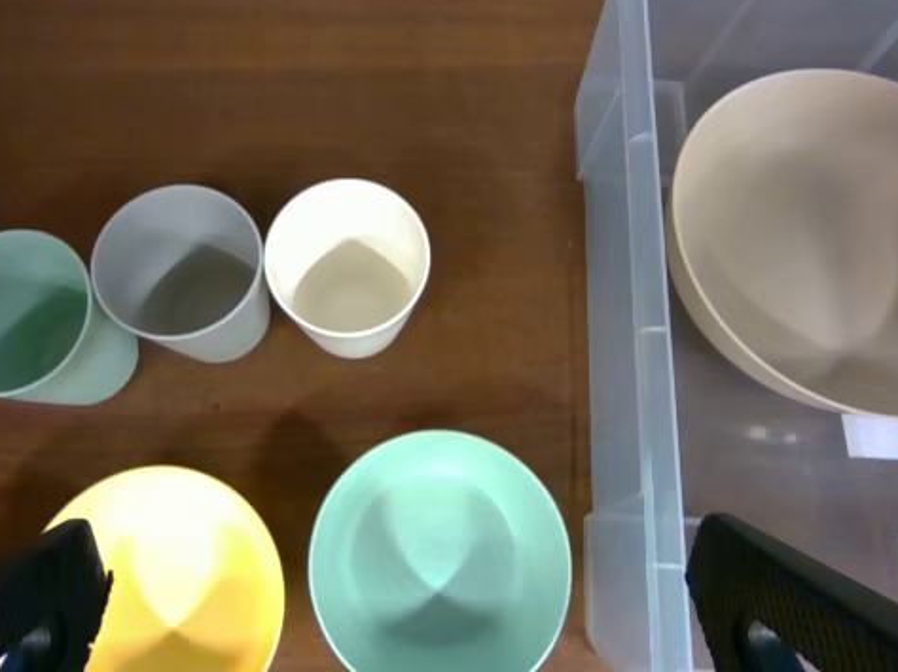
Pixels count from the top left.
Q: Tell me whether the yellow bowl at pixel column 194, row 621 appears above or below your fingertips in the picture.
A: below
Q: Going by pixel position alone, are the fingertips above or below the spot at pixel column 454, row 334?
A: below
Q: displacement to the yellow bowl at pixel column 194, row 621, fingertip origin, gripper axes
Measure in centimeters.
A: 10.6 centimetres left; 19.7 centimetres down; 14.3 centimetres forward
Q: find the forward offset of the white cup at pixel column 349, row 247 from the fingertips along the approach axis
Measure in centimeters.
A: 26.1 centimetres
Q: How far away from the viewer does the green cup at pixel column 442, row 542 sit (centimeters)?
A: 32.6 centimetres
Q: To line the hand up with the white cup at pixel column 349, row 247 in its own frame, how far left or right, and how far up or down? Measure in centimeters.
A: 3.0 centimetres left; 3.7 centimetres down
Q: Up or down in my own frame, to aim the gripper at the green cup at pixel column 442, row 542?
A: down
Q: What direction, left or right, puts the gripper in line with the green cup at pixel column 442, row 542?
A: right
